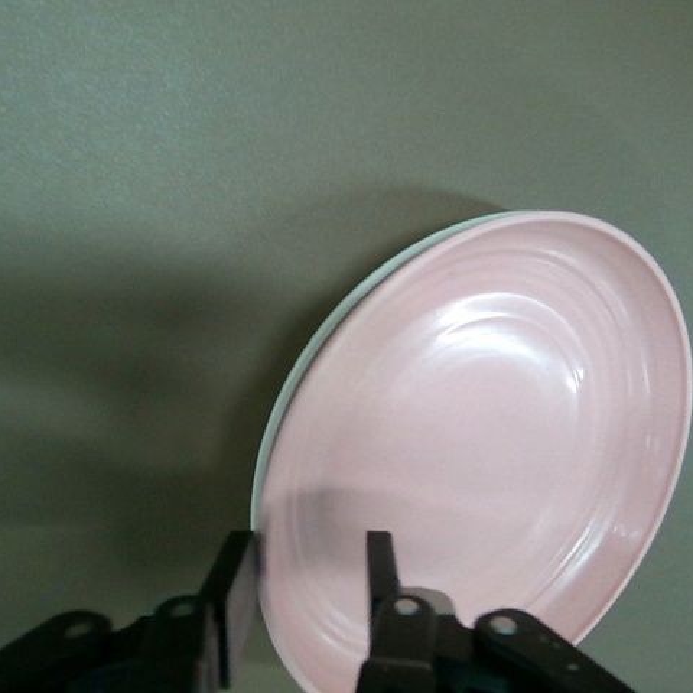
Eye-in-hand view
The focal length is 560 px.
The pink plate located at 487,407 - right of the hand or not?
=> Yes.
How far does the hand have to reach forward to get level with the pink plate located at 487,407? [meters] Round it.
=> Roughly 0.03 meters.
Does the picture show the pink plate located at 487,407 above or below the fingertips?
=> Above.
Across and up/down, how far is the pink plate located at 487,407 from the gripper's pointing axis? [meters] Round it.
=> Right by 0.06 meters, up by 0.04 meters.
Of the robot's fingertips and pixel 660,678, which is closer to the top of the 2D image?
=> The robot's fingertips.
